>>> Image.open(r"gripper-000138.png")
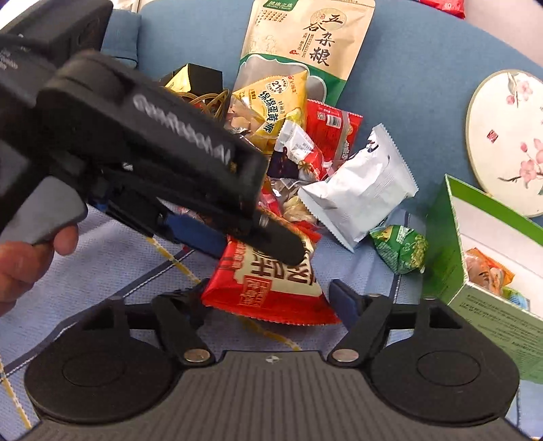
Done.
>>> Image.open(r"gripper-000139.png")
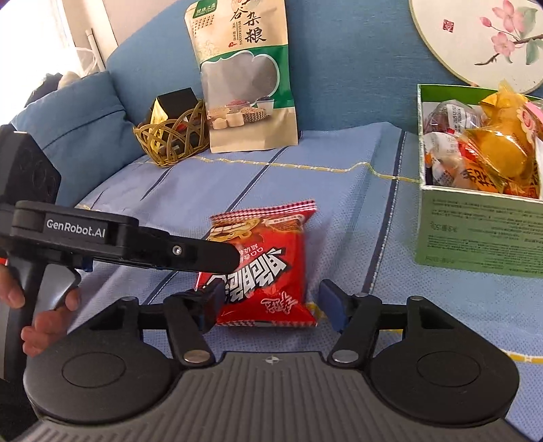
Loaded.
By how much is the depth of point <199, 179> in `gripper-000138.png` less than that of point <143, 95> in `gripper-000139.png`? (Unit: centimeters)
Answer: 43.8
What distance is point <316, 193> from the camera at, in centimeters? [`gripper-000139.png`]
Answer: 24.1
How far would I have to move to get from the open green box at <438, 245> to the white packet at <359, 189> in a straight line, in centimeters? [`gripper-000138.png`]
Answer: 9.8
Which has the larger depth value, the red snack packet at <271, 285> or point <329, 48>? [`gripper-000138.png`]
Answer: point <329, 48>
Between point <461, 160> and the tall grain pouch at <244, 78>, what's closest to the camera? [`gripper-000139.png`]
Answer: point <461, 160>
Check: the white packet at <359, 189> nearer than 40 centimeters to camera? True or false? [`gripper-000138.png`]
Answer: True.
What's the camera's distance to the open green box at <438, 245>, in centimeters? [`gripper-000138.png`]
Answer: 20.1
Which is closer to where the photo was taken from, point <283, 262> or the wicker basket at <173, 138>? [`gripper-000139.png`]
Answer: point <283, 262>
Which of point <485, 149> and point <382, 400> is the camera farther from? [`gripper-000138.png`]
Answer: point <485, 149>
